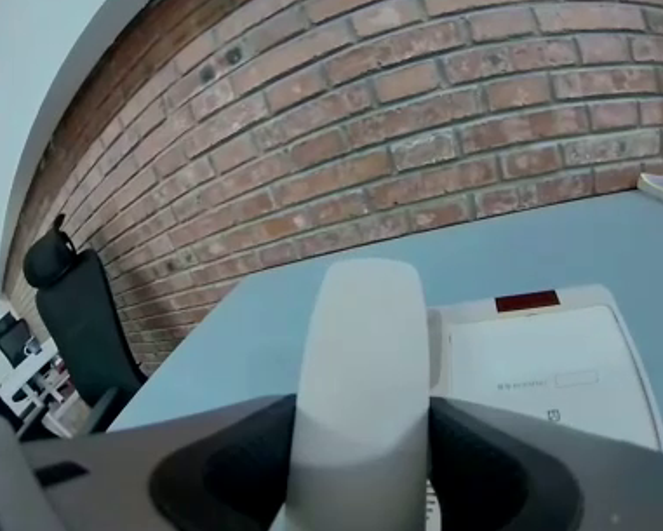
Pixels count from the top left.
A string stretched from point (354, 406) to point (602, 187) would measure 57.2 cm.
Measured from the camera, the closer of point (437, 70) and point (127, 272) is point (437, 70).
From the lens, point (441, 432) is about 7.0 cm away.
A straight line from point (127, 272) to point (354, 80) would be 93.7 cm long.
